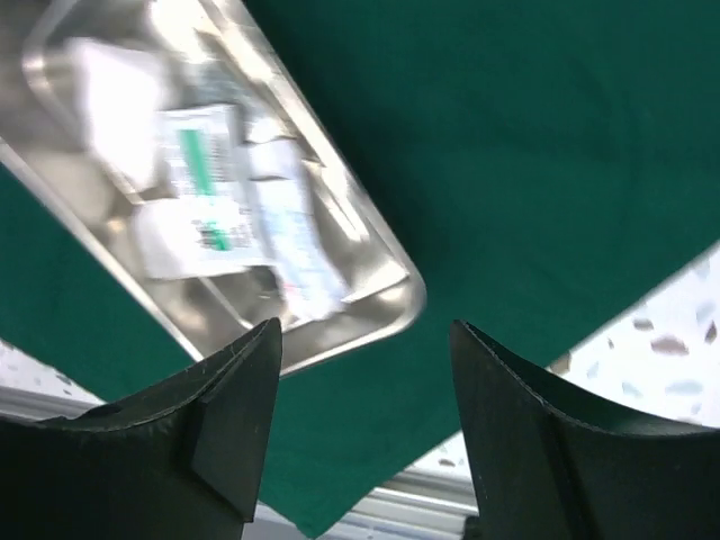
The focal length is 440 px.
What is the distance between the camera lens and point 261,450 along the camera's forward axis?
0.399 feet

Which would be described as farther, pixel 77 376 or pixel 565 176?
pixel 77 376

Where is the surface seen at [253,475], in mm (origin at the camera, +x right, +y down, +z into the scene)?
(-29, 51, 112)

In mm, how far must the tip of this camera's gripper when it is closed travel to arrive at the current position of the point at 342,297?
127

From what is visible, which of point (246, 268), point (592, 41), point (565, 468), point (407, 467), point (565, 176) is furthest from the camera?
point (407, 467)

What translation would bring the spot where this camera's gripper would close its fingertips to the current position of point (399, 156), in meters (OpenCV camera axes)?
(0.018, -0.081, 0.083)

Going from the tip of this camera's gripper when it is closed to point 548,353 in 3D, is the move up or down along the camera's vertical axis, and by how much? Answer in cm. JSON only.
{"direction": "down", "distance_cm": 3.1}

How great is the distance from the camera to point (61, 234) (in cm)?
31.3

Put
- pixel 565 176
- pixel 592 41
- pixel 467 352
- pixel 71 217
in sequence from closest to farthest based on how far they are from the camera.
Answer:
pixel 467 352, pixel 592 41, pixel 565 176, pixel 71 217

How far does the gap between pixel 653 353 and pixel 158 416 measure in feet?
0.938

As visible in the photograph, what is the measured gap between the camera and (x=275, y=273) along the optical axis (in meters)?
0.286

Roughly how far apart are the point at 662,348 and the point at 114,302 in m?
0.379

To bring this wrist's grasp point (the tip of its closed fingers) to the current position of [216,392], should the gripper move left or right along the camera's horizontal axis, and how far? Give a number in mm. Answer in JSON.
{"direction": "left", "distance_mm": 28}

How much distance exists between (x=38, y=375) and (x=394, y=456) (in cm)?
34.0

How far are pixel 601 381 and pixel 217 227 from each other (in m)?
0.262

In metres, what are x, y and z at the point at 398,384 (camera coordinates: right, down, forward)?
(0.022, 0.077, 0.320)

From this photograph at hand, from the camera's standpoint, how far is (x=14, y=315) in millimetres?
372

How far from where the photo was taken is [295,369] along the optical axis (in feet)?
0.907

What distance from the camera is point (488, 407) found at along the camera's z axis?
0.103 metres

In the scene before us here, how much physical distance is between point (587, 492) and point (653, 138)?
0.667 feet

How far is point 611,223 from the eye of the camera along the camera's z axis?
22.9 centimetres

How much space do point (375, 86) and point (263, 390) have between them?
161 mm

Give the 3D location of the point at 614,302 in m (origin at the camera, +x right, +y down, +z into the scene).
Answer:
(0.141, 0.014, 0.252)

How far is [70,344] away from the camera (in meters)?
0.376

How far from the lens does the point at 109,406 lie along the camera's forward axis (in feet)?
0.252

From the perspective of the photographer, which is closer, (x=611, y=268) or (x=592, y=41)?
(x=592, y=41)

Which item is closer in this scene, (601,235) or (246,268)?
(601,235)
